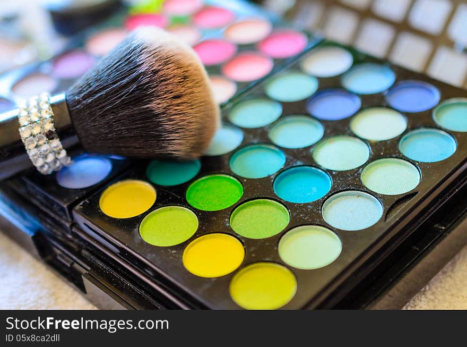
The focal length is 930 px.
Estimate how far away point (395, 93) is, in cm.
35.1
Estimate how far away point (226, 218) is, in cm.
30.7
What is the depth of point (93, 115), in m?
0.309
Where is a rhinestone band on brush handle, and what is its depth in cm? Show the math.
Pixel: (41, 134)
Edges: (31, 98), (52, 171)
Apparent size = √((52 - 31)² + (171 - 98)²) = 76 px
True size ≈ 2.5 cm
Distance from the camera = focal length × true size / apparent size = 930 × 2.5 / 76 = 30.6 cm
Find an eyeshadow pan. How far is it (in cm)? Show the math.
Pixel: (263, 286)
Edges: (230, 289), (296, 283)
Apparent size = √((296 - 230)² + (289 - 283)²) = 66 px
True size ≈ 2.1 cm
Distance from the camera = focal length × true size / apparent size = 930 × 2.1 / 66 = 29.6 cm
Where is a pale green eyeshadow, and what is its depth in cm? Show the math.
Pixel: (390, 176)
Edges: (361, 176), (420, 177)
Apparent size = √((420 - 361)² + (177 - 176)²) = 59 px
True size ≈ 2.0 cm
Distance from the camera = focal length × true size / apparent size = 930 × 2.0 / 59 = 31.5 cm
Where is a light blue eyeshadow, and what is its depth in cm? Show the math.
Pixel: (352, 210)
Edges: (321, 211), (382, 210)
Apparent size = √((382 - 321)² + (211 - 210)²) = 61 px
True size ≈ 2.0 cm
Distance from the camera = focal length × true size / apparent size = 930 × 2.0 / 61 = 30.5 cm
